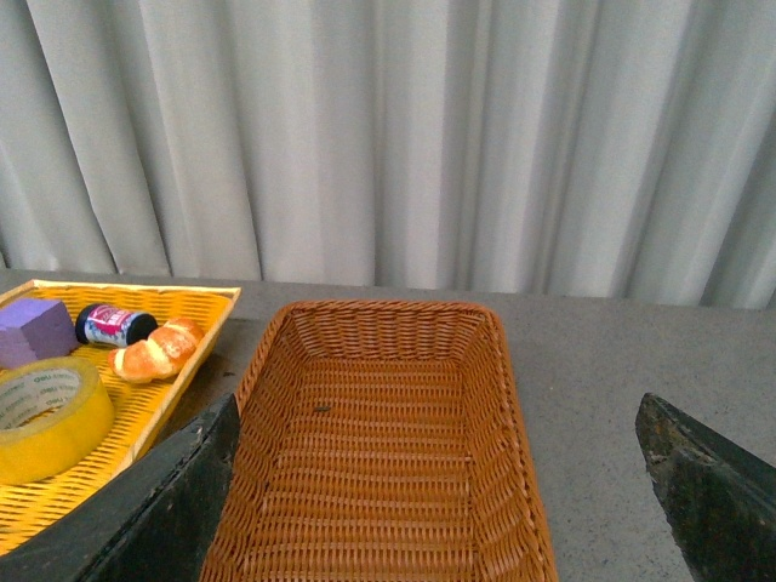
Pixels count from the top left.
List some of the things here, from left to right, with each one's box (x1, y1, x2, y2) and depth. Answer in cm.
- yellow tape roll: [0, 356, 114, 485], 48.0 cm
- yellow plastic basket: [0, 280, 241, 555], 48.5 cm
- purple box: [0, 298, 79, 369], 51.3 cm
- gray curtain: [0, 0, 776, 308], 61.4 cm
- black cylindrical can: [75, 303, 158, 348], 55.4 cm
- orange croissant: [108, 318, 204, 383], 49.6 cm
- brown plastic basket: [201, 301, 558, 582], 44.2 cm

